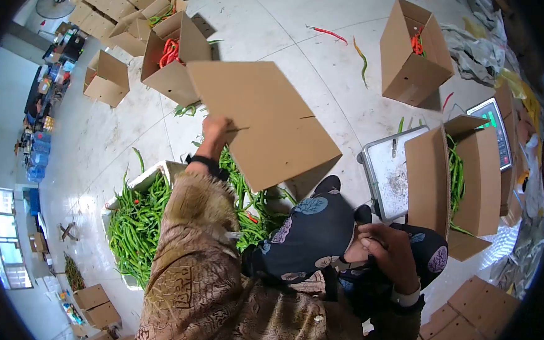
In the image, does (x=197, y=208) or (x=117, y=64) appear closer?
(x=197, y=208)

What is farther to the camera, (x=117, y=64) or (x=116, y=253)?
(x=117, y=64)

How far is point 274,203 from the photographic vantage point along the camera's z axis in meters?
0.746

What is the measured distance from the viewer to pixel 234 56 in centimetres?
84.6

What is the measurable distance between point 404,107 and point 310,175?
0.541 m

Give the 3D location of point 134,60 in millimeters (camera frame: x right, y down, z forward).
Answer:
(-1094, -860, 1038)

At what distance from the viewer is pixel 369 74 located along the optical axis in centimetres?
71.4

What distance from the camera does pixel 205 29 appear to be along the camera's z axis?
35.99 inches

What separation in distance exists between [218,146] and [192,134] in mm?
506

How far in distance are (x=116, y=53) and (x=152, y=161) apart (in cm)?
143.5

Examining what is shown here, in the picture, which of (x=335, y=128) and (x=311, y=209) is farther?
(x=335, y=128)

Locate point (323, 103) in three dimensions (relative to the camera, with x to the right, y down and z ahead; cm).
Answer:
(21.7, -27.5, 74.9)

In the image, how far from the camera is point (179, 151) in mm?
861

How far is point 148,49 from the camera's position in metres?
0.589

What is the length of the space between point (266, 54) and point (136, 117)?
0.889 meters

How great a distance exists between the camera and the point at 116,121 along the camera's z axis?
3.375 ft

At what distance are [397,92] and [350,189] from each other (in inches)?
17.49

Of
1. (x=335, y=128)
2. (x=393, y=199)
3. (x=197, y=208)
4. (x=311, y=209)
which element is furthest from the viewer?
(x=335, y=128)

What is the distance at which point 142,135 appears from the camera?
927 millimetres

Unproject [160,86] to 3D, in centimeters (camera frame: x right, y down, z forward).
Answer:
(-46.1, -34.1, 63.5)

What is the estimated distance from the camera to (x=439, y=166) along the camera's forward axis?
383 millimetres

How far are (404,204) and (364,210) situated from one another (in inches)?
6.36

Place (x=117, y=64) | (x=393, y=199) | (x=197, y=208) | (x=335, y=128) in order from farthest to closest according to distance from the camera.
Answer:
(x=117, y=64) → (x=335, y=128) → (x=393, y=199) → (x=197, y=208)
